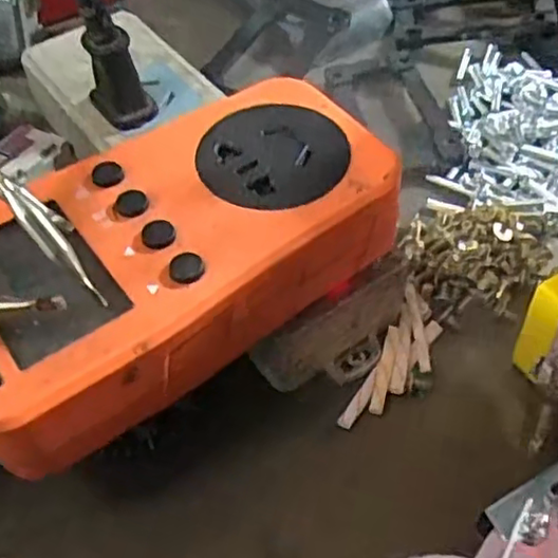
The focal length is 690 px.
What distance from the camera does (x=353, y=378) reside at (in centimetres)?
21.9

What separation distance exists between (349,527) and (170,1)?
1.067 ft

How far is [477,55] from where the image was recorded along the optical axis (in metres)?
0.33

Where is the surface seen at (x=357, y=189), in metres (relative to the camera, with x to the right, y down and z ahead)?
(0.021, -0.023, 0.180)

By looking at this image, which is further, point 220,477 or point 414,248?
point 414,248

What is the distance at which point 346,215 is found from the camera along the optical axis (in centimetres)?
17.8

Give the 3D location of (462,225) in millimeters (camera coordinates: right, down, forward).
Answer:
(68, -20, 254)

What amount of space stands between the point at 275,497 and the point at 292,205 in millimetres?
83

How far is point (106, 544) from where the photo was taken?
19.0 centimetres

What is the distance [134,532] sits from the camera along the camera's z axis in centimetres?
19.1

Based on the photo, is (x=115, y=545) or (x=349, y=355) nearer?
(x=115, y=545)

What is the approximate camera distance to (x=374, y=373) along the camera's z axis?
8.60 inches

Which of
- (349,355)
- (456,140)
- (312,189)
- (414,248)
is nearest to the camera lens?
(312,189)

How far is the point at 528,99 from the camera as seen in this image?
0.30 metres

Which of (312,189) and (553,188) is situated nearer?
(312,189)

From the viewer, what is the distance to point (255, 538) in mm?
188

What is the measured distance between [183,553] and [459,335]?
11.3 centimetres

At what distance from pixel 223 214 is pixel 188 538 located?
0.09m

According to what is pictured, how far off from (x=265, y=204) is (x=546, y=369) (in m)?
0.08

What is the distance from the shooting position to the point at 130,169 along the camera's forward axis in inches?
7.43

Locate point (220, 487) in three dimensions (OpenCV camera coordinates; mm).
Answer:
(-17, 60, 197)

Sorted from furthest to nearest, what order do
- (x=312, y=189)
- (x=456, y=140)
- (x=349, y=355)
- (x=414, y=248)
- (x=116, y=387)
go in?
(x=456, y=140)
(x=414, y=248)
(x=349, y=355)
(x=312, y=189)
(x=116, y=387)

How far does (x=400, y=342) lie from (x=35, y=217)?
12.2cm
